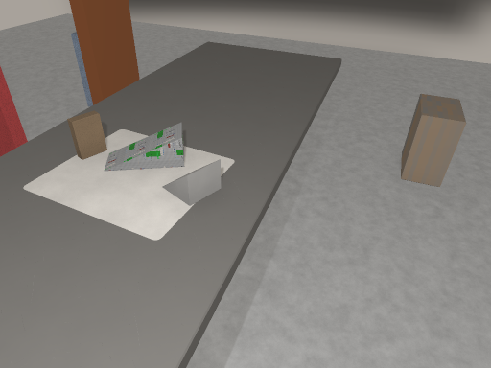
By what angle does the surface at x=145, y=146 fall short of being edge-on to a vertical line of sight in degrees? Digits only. 67
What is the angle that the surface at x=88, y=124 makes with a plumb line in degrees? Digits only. 0
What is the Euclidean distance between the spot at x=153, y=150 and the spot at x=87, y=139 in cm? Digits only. 14
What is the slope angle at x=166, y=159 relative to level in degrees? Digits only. 90
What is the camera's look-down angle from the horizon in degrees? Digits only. 35
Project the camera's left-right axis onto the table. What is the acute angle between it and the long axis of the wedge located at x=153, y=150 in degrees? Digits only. 8
